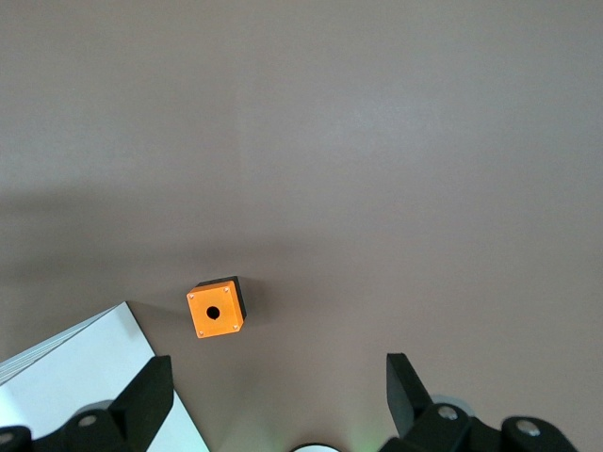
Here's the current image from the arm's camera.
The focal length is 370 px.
(1) Measure how far the spot at pixel [291, 258] and the spot at pixel [324, 88] are from each other. Measure in m.
Solution: 0.286m
(2) From the camera's point of view, is the spot at pixel [348, 399] more than 0.3m away? Reply YES or NO.
Solution: YES
(3) What's the distance from my viewpoint to the spot at pixel [324, 88] in m?
Solution: 0.587m
